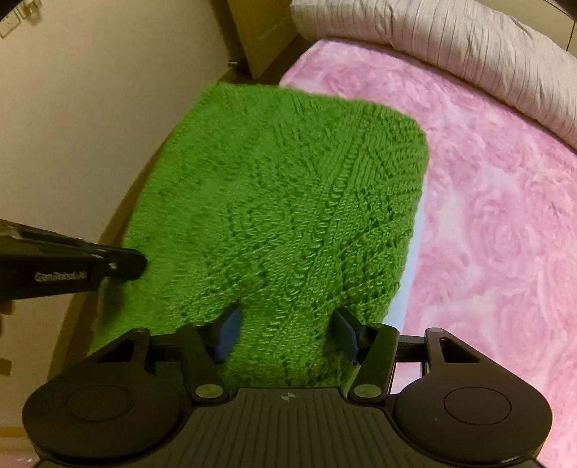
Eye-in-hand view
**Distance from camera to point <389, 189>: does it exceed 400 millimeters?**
no

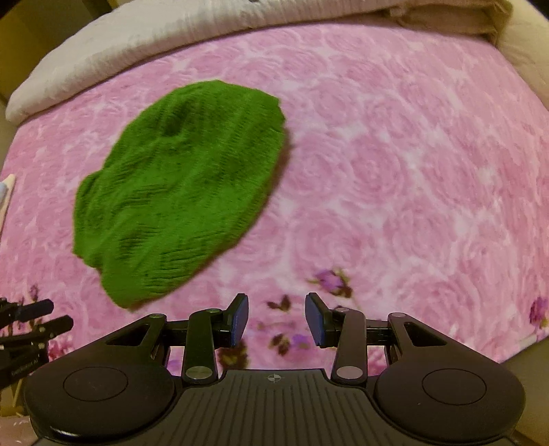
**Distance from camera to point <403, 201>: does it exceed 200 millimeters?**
yes

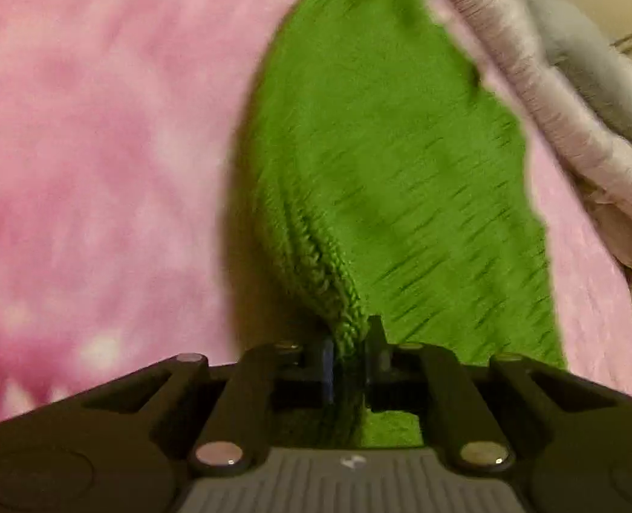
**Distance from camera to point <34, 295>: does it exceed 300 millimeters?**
no

